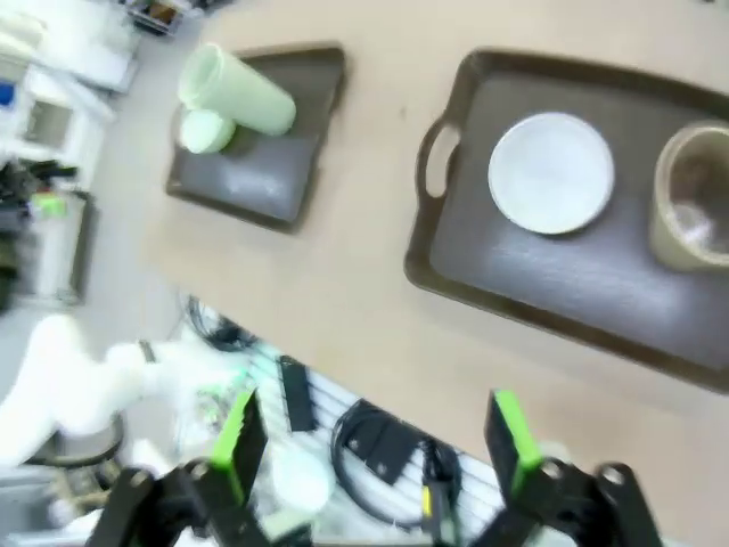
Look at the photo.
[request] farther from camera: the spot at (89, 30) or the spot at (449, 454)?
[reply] the spot at (89, 30)
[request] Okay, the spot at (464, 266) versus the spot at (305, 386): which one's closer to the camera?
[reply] the spot at (464, 266)
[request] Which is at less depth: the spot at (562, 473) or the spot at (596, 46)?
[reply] the spot at (562, 473)
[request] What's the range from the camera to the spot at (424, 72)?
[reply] ~473 mm
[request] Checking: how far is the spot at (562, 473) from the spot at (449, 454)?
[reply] ~533 mm
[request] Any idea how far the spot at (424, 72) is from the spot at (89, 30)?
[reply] ~3838 mm
